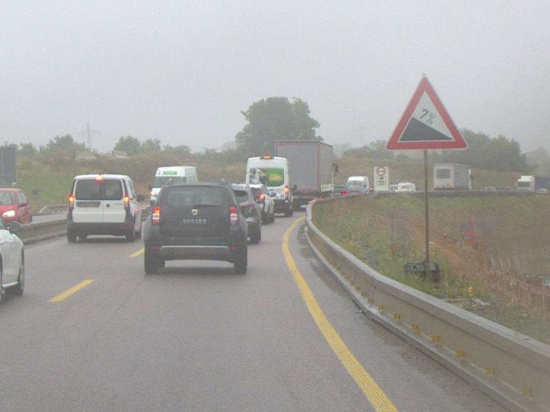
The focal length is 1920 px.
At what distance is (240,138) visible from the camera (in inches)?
1066

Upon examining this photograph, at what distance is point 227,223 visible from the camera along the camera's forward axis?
1280 inches

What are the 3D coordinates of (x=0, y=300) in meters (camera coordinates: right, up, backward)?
(-3.25, -1.11, -22.65)

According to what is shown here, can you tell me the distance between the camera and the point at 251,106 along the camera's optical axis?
27088mm

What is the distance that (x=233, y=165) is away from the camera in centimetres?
2715

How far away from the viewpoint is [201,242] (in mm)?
32745

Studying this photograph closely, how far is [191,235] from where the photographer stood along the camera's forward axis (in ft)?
107

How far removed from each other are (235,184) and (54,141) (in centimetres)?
484

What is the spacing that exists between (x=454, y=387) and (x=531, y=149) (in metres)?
12.8

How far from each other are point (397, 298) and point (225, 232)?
10571 millimetres

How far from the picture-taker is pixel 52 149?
2281 centimetres

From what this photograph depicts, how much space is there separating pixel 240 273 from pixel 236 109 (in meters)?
6.17

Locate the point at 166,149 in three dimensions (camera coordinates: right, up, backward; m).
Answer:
(-1.84, 0.97, -32.65)

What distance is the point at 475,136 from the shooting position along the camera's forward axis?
27.1 metres

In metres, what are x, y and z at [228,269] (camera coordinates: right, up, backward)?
(-0.65, -0.89, -27.02)

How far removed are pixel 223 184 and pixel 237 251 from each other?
568 cm

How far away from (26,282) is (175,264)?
1051 centimetres

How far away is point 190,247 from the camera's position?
107 ft
